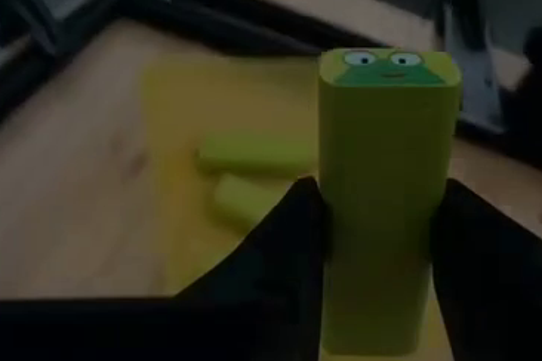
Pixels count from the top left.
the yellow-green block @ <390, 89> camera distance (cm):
8
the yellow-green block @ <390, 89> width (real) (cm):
2
